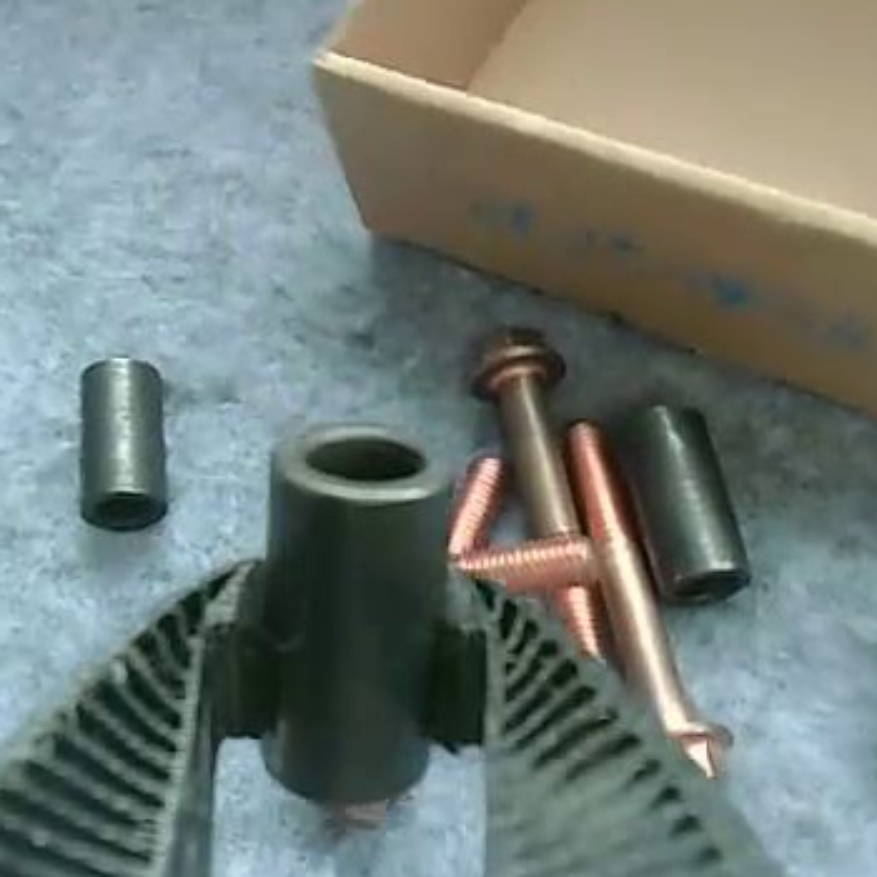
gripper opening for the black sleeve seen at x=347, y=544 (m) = 0.017
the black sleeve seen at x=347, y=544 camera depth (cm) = 10.5
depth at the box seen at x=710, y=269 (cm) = 21.0
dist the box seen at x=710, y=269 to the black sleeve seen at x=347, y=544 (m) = 0.127
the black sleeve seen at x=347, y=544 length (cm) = 3.9
